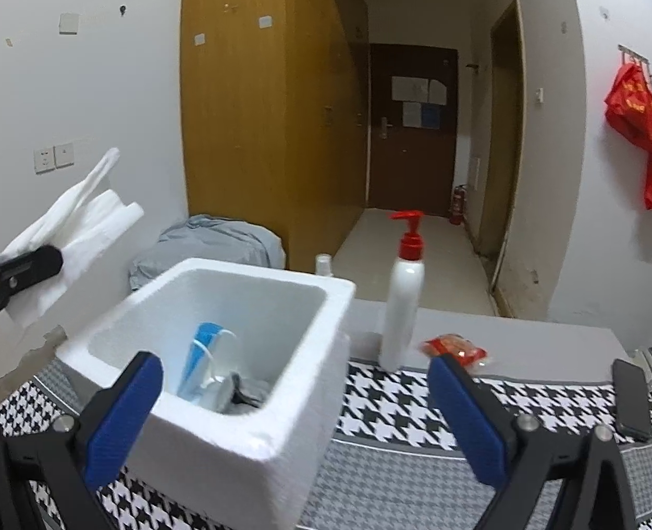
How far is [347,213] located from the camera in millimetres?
2866

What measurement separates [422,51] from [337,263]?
8.850ft

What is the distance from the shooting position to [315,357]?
0.181 m

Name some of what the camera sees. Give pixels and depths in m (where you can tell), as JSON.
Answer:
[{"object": "white foam box", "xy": [284, 408], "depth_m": 0.144}, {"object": "dark phone", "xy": [633, 398]}, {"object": "red packet", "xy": [456, 351]}, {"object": "houndstooth cloth", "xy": [398, 408], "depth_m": 0.335}]

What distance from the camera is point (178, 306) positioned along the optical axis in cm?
27.4

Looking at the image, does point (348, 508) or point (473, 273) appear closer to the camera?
point (348, 508)

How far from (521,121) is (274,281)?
2.061 m

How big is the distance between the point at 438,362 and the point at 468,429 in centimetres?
3.0

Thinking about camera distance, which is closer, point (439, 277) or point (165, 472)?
point (165, 472)

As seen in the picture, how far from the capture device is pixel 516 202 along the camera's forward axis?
1756mm

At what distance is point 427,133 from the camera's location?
3372mm

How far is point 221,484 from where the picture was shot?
14.2 cm

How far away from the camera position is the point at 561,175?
111.3cm

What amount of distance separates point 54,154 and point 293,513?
122.9 cm

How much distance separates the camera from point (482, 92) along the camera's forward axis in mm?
2510

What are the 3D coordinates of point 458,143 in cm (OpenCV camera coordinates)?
(157.0, -139.2, 331.3)

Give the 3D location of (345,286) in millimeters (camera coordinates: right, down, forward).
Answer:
(16, 17, 263)

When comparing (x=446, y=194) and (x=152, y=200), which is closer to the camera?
(x=152, y=200)
